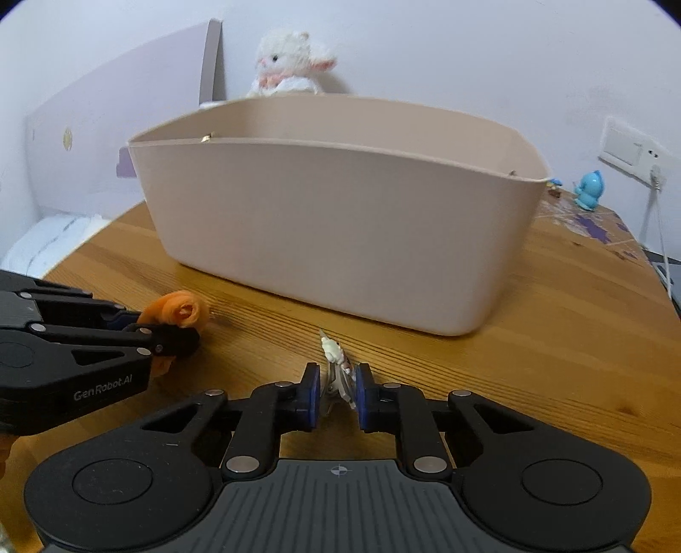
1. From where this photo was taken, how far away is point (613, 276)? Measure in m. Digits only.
0.273
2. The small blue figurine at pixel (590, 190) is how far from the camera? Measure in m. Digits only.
0.389
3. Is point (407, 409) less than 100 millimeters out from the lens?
Yes.
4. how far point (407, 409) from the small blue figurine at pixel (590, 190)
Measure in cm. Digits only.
54.8
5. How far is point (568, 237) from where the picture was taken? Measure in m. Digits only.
0.329
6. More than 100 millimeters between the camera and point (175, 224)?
Yes.
